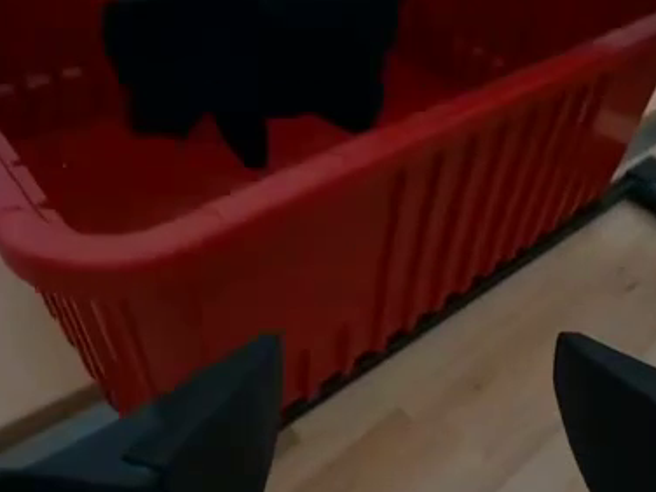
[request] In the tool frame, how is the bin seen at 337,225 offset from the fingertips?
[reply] Left: 2.9 cm / down: 2.1 cm / forward: 16.7 cm
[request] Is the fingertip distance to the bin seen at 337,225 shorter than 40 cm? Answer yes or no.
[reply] Yes
